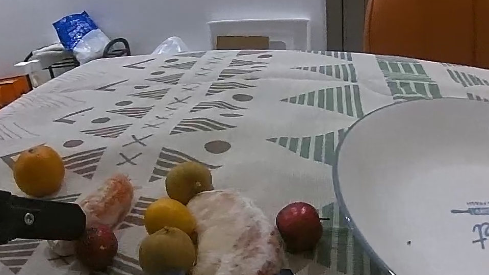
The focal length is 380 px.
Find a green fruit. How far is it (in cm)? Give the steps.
Position in the image: (190, 177)
Endpoints: (167, 192), (208, 169)
Apparent size = sqrt((208 - 167)^2 + (192 - 169)^2) = 47 px
Physical size ≈ 2.8 cm
Distance = focal length * physical size / apparent size = 380 * 2.8 / 47 = 22.6 cm
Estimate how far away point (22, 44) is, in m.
1.999
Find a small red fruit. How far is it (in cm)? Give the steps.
Position in the image: (298, 223)
Endpoints: (290, 203), (310, 249)
Apparent size = sqrt((310 - 290)^2 + (249 - 203)^2) = 50 px
Physical size ≈ 2.4 cm
Distance = focal length * physical size / apparent size = 380 * 2.4 / 50 = 18.2 cm
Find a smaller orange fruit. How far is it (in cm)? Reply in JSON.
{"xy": [37, 168], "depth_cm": 24.2}
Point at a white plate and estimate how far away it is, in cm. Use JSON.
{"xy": [417, 168], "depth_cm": 21.6}
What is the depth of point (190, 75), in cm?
42.5
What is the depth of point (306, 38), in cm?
155.5
